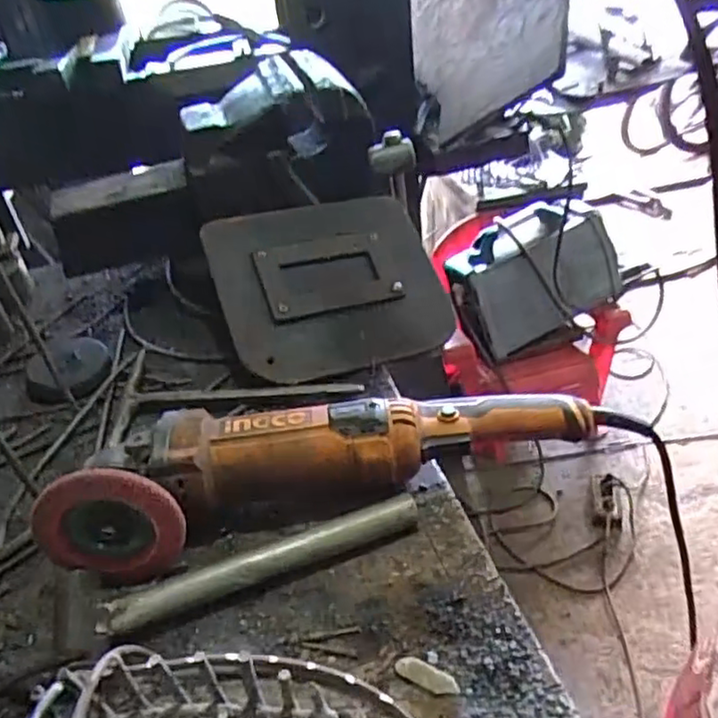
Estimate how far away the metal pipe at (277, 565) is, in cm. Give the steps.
Edges: (96, 625), (416, 510)
Real span ≈ 23.0 cm
Apparent span = √((416 - 96)² + (625 - 510)²) = 340 px
Focal length ≈ 670 px
Depth = focal length × real span / apparent span = 670 × 23.0 / 340 = 45.3 cm
